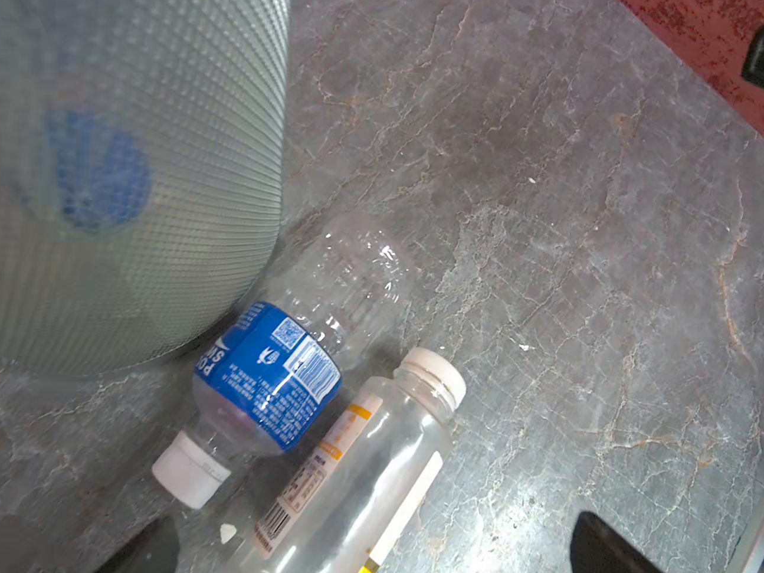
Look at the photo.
Q1. Hand placement for shoving the blue-labelled bottle at x=269, y=375 away from the gripper: right or left side of it, from the camera's view?
A1. right

Q2. If the gripper pulled the blue-labelled bottle at x=269, y=375 sideways toward itself, which way would the blue-labelled bottle at x=269, y=375 slide, left or right, from the camera's view?
A2. right

